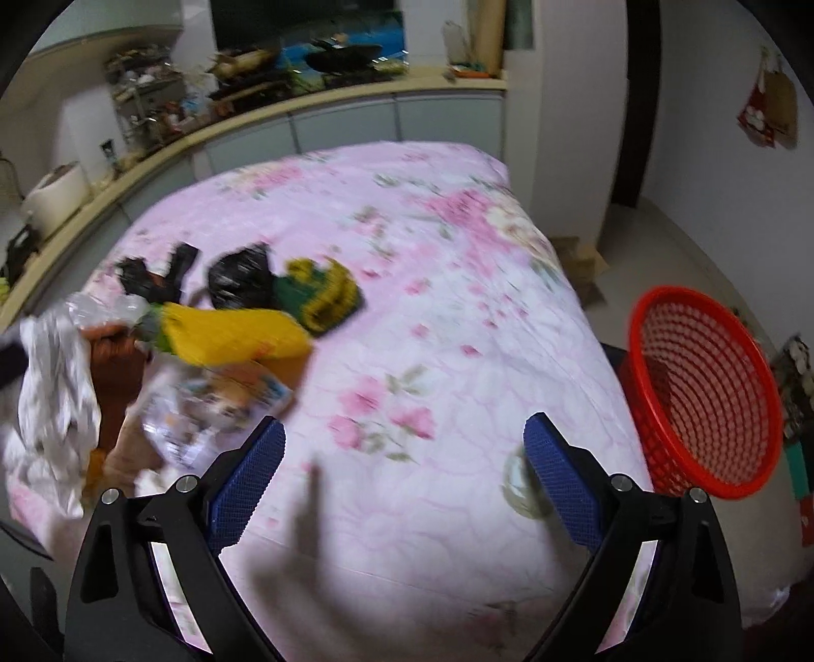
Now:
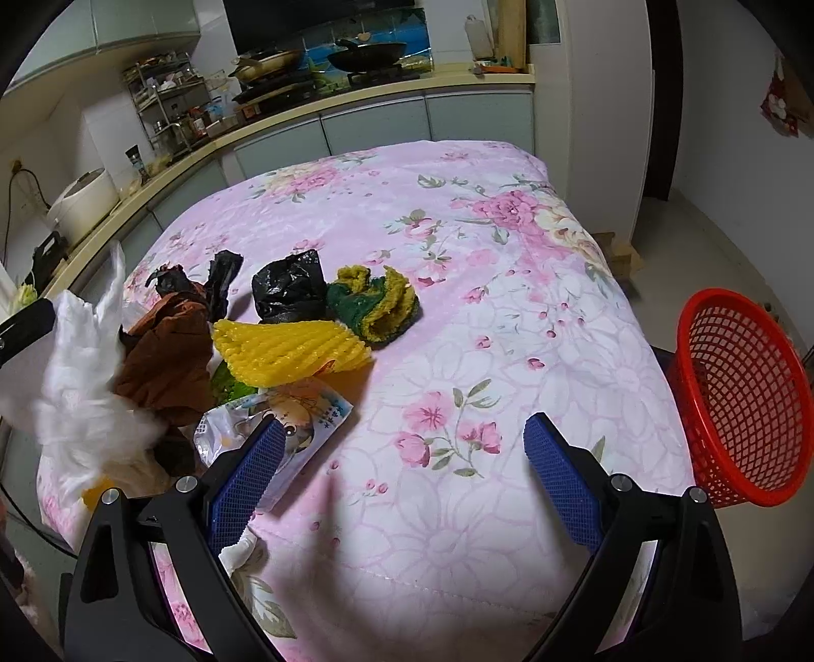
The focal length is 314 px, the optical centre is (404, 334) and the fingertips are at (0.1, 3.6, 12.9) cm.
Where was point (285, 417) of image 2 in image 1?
[227, 399]
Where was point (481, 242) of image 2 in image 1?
[426, 237]
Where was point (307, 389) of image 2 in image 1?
[249, 374]
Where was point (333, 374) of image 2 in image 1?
[274, 359]
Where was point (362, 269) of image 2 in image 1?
[308, 261]
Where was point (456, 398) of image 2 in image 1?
[390, 384]
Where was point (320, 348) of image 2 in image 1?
[262, 334]
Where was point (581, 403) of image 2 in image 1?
[517, 390]
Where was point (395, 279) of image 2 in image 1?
[337, 270]
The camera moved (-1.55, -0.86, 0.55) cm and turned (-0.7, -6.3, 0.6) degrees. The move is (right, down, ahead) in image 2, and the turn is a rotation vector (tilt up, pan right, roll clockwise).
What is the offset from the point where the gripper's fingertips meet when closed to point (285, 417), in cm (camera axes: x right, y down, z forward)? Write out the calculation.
In image 1: (227, 399)
Lens distortion: too large to triangulate
Depth ≈ 14.1 cm
Right of the camera ≈ -5.7 cm
Down from the camera ≈ 4.0 cm
Offset = (right, down, depth) - fingertips = (-5.7, 4.0, 14.1) - (0.1, 3.6, 12.9) = (-5.8, 0.4, 1.2) cm
Between the fingers? no
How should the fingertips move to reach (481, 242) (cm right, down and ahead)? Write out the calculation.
In image 1: (426, 237)
Lens distortion: too large to triangulate
Depth ≈ 23.1 cm
Right of the camera ≈ 6.0 cm
Down from the camera ≈ -7.1 cm
Offset = (right, down, depth) - fingertips = (6.0, -7.1, 23.1) - (0.1, 3.6, 12.9) = (5.9, -10.7, 10.2) cm
Between the fingers? no
